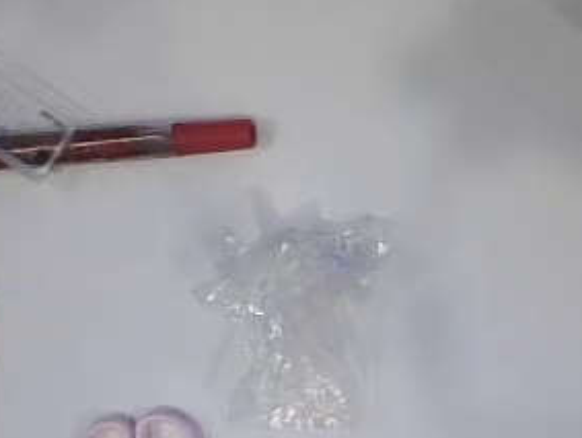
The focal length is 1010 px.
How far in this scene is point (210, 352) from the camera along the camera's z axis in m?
0.42

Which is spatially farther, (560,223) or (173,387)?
(173,387)

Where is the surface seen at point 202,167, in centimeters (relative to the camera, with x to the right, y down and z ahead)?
(-3.6, -2.1, 42.7)

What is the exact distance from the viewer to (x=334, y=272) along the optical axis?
407mm

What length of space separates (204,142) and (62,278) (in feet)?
0.28

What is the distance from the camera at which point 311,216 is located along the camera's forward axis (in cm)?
41.2

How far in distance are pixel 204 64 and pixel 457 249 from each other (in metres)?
0.13

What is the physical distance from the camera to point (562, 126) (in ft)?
1.28

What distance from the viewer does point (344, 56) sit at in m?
0.42

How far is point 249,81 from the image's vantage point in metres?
0.43

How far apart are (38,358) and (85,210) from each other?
0.213 feet

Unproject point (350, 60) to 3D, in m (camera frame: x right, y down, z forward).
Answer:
(0.025, -0.065, 0.417)

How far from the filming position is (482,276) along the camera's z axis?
39.1cm

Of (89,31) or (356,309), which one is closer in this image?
(356,309)

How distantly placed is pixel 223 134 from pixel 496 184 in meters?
0.11

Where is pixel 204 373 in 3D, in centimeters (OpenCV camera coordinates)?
(-3.5, 6.3, 41.6)

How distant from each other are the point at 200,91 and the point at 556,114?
0.15 meters

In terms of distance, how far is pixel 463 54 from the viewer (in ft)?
1.33

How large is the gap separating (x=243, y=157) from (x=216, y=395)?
0.10 meters

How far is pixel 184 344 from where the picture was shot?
0.42 m
